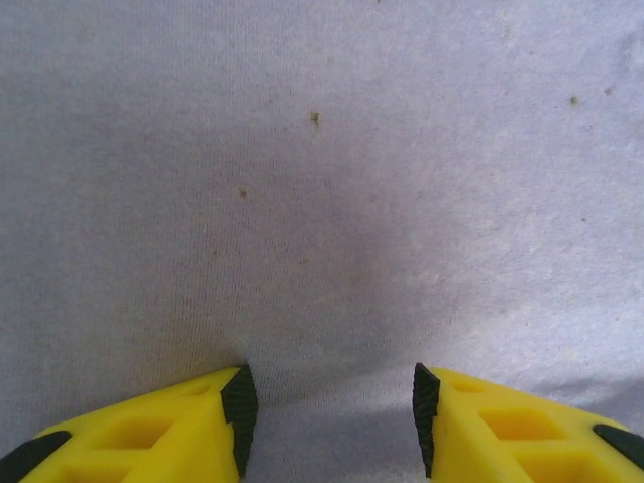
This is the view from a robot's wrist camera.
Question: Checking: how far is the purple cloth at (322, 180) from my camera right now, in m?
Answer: ~0.093 meters

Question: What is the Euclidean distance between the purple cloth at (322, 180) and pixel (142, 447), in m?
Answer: ~0.064 meters

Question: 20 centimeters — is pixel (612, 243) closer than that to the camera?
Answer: yes

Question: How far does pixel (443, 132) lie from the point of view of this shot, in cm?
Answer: ~10.2 centimeters

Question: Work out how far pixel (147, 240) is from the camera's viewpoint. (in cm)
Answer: ~8.2 centimeters

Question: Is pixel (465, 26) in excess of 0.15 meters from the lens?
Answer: no

